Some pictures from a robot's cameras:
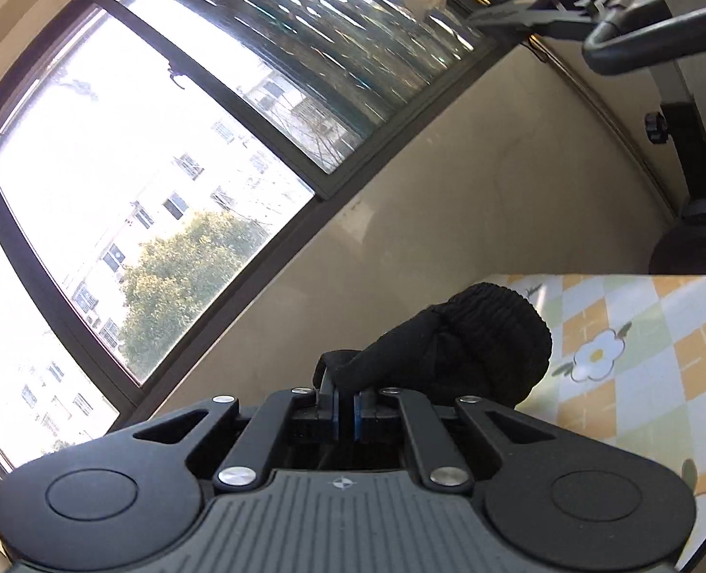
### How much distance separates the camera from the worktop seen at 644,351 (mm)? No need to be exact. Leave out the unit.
204

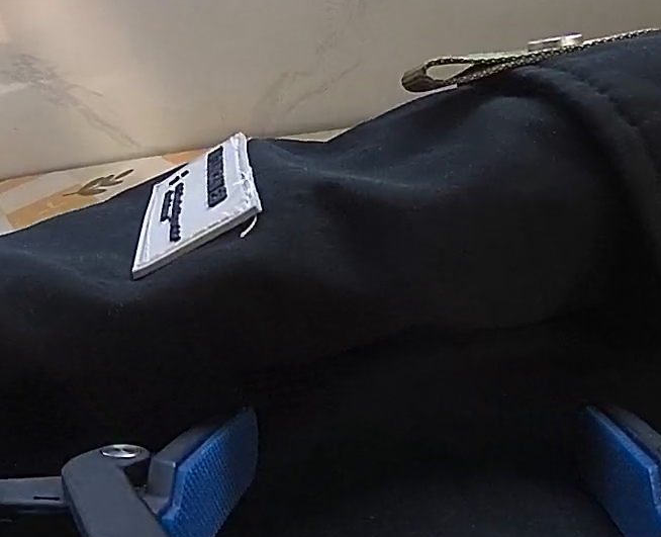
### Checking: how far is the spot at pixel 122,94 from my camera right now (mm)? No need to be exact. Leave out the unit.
475

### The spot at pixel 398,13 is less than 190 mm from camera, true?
Nope

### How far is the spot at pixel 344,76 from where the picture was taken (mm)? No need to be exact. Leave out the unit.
441

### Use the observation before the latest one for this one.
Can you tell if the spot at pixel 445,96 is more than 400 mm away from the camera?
Yep

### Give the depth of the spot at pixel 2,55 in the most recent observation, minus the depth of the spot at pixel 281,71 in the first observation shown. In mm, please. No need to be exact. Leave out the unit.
-339

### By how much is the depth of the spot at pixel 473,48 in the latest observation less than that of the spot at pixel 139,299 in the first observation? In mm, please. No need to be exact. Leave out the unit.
374

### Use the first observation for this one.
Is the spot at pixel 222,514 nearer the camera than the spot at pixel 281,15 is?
Yep

